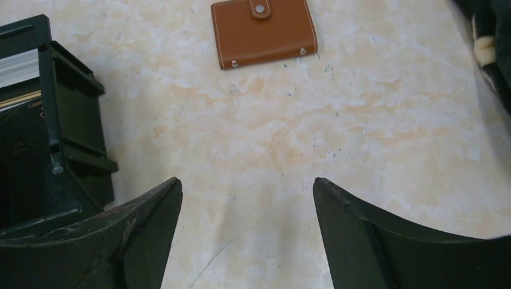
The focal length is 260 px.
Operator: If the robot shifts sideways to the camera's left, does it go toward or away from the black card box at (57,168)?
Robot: toward
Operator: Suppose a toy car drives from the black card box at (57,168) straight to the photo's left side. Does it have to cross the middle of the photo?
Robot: no
